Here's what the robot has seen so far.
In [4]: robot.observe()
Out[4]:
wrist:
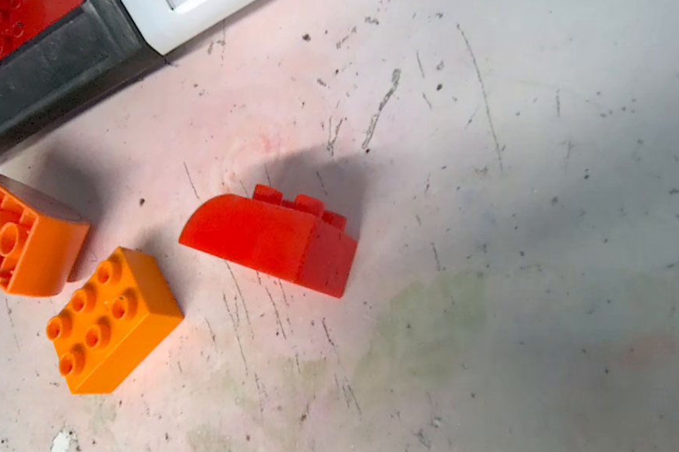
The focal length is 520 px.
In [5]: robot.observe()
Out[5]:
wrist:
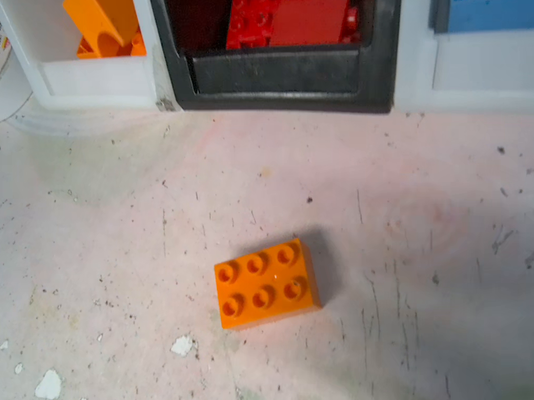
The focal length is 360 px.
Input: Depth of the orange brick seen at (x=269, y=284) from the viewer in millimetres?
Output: 173 mm
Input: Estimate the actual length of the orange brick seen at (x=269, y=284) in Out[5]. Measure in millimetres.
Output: 50 mm
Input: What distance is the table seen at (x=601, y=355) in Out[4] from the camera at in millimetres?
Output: 138 mm
